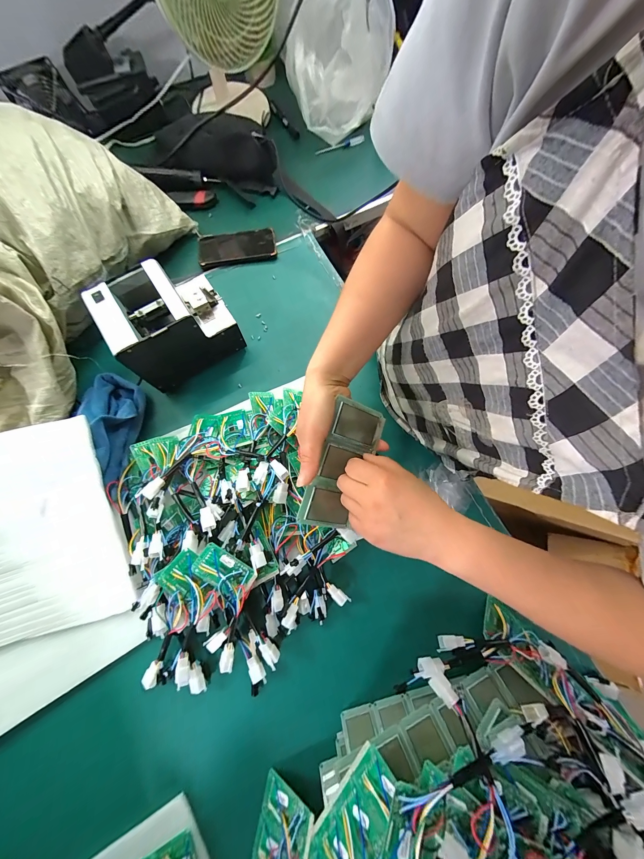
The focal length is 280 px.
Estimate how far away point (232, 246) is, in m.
0.622
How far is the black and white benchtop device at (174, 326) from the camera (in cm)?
49.6
